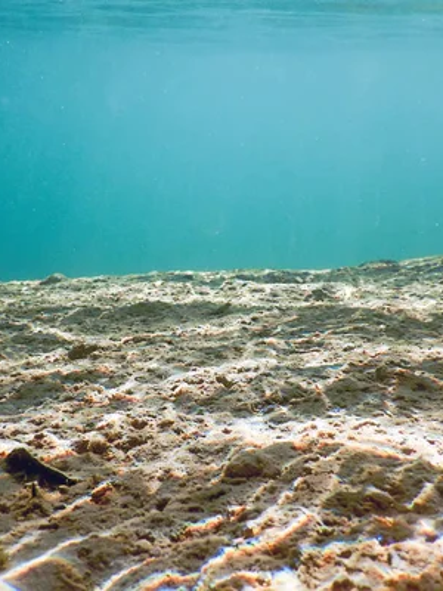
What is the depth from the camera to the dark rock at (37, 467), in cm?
267.8
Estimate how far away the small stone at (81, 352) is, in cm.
468.0
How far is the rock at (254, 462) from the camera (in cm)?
258.8
